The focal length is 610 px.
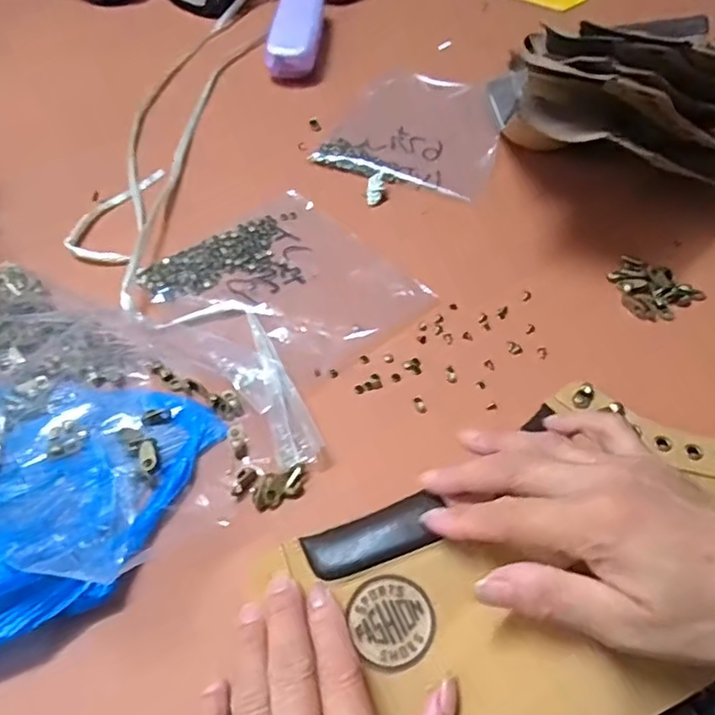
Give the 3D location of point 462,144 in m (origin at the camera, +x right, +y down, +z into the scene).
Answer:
(0.086, -0.175, 0.505)

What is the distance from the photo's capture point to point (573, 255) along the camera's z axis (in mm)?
450

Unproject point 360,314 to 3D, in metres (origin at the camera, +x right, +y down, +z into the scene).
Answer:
(0.002, -0.028, 0.398)

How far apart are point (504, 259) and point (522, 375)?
10.2 cm

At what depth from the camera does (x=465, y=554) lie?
286 millimetres

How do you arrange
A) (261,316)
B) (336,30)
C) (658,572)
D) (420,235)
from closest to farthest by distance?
(658,572)
(261,316)
(420,235)
(336,30)

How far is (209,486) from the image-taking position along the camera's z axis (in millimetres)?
317

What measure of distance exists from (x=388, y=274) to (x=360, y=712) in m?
0.267

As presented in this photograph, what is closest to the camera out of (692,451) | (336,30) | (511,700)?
(511,700)

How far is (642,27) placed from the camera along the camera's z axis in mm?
535

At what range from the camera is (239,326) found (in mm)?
384

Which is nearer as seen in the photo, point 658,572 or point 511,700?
point 658,572

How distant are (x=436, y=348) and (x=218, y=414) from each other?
0.137 metres

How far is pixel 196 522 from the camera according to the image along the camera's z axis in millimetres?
304

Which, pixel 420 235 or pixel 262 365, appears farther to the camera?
pixel 420 235

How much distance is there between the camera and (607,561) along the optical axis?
227mm

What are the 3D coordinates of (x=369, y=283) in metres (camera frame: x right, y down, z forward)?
(0.008, -0.050, 0.415)

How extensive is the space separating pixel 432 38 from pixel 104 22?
15.89 inches

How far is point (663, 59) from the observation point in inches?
14.00

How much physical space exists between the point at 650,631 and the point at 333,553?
0.138 m

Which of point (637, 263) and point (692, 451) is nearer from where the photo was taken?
point (692, 451)

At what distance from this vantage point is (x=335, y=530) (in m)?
0.301

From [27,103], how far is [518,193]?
598mm
